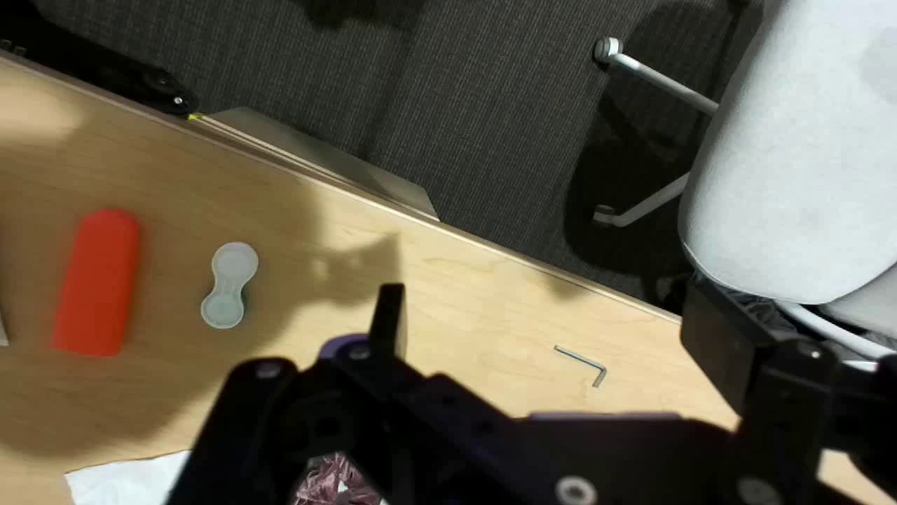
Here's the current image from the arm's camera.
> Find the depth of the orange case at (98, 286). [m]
About 0.353 meters.
